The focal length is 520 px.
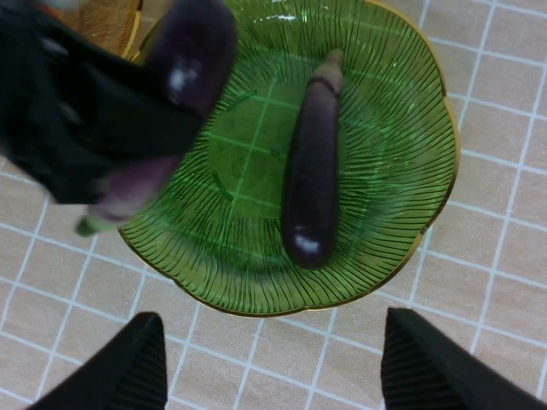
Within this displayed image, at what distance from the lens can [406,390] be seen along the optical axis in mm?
102

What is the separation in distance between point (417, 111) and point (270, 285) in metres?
0.161

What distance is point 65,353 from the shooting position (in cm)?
38.6

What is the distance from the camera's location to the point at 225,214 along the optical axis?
1.288 feet

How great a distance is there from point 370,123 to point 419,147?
4.4 cm

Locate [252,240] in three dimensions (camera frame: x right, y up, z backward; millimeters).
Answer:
(-16, -26, -387)

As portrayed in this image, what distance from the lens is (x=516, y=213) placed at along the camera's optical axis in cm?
38.1

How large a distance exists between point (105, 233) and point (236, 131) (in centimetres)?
13.0

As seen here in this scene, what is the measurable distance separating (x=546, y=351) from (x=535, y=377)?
0.065ft

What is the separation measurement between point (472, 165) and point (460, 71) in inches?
2.93

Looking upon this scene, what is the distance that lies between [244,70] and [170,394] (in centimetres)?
25.2

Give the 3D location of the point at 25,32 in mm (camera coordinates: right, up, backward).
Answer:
(-98, 68, -204)

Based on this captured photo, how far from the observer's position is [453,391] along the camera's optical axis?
0.267 feet

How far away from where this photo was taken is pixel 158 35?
10.52 inches

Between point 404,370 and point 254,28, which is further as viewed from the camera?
point 254,28

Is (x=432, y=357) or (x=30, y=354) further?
(x=30, y=354)

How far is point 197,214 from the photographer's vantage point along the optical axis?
39.2 centimetres

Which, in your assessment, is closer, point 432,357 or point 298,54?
point 432,357

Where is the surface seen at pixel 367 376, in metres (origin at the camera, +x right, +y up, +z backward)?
(0.066, -0.121, -0.366)

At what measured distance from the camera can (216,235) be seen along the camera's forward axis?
0.388 metres

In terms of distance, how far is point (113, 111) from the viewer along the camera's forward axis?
0.223m
